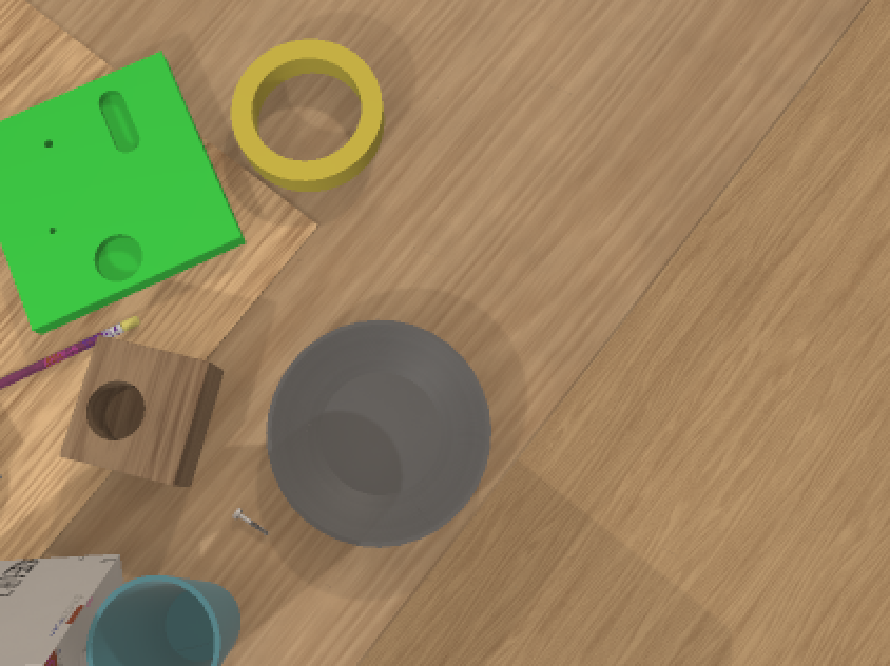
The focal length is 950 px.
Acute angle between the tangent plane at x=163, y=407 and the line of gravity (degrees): 90
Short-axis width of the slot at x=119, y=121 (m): 0.018
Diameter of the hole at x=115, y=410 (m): 0.037
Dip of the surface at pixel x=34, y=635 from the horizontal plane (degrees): 67
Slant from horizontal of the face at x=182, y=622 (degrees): 0
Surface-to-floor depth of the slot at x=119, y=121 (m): 0.007
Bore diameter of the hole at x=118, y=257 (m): 0.033
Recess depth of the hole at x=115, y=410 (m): 0.036
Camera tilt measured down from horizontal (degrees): 80
